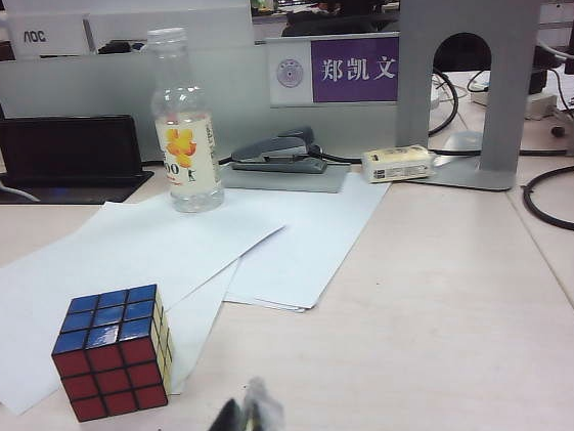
Input: Give the depth of the surface at (165, 11) relative to the camera. (in cm)
Output: Depth: 77.7 cm.
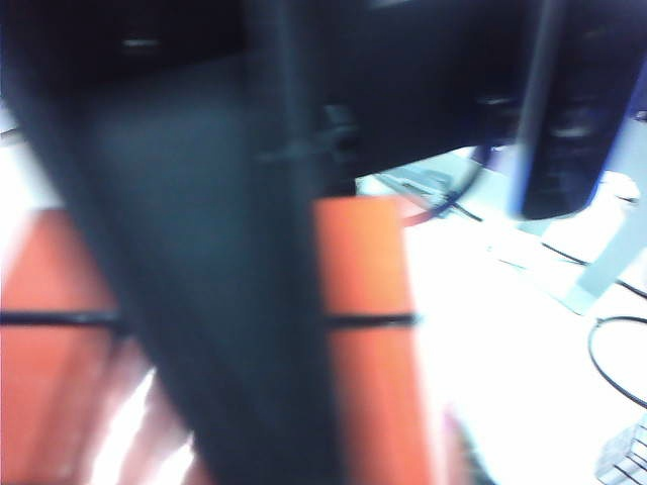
Input: Give the depth of the surface at (595, 16) relative to the camera. (in cm)
Output: Depth: 9.9 cm.
